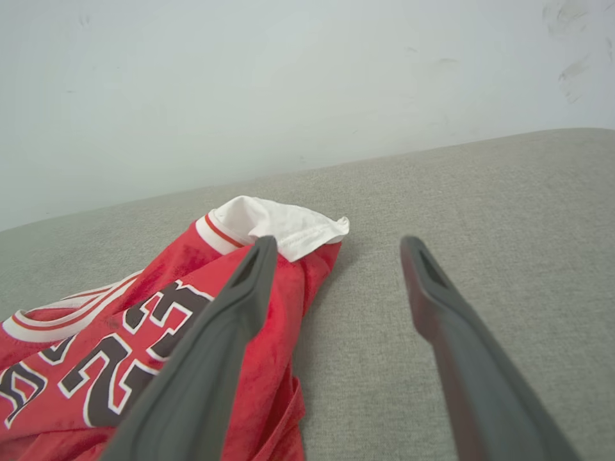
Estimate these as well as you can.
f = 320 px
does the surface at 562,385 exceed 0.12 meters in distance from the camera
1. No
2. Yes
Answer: 2.
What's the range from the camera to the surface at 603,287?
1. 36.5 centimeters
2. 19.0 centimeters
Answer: 2.
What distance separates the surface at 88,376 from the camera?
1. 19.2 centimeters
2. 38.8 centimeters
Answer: 1.
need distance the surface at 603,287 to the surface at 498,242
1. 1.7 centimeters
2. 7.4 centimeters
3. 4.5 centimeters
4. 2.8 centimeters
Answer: 2.
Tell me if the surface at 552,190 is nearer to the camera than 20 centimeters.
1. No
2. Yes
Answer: 1.
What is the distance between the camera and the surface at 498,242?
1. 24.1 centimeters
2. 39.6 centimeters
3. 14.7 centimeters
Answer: 1.
